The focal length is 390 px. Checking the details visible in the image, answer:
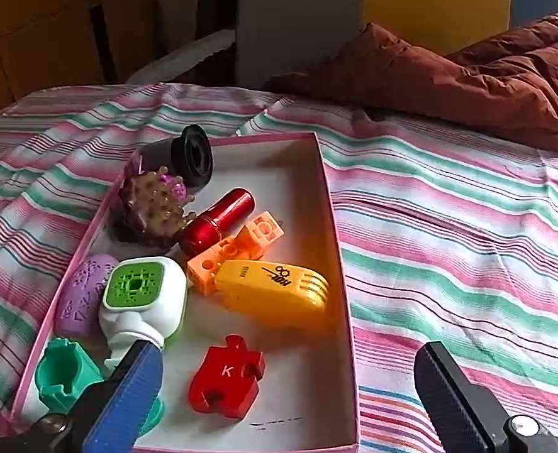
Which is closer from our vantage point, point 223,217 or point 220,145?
point 223,217

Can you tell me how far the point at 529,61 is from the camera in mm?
474

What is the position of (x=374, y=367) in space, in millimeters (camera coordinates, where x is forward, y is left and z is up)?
(208, -55, -81)

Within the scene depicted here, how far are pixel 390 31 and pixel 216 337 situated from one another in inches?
35.99

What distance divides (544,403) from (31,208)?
0.502m

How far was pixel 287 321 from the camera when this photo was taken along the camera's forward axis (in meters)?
0.232

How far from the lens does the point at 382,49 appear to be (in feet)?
1.357

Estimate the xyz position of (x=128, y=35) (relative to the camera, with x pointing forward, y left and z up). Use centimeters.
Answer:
(124.2, 56.1, 71.5)

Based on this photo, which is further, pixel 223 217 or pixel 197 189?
pixel 197 189

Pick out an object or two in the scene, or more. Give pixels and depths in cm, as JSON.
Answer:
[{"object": "shallow pink-rimmed box", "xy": [335, 278], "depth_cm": 24.0}, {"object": "teal cup", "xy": [63, 374], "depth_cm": 16.1}, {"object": "red cylinder", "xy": [217, 222], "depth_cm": 28.6}, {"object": "green-faced white block", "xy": [142, 293], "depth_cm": 21.0}, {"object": "striped bedspread", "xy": [541, 252], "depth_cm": 27.6}]

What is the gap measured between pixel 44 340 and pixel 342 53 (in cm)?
43.8

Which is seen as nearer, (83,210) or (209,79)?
(83,210)

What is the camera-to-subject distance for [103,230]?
0.303 metres

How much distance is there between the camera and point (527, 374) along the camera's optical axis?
0.641ft

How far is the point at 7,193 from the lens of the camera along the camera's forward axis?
416mm

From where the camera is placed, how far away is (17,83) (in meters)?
0.881

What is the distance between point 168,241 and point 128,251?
0.042 metres

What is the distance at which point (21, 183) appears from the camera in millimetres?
431
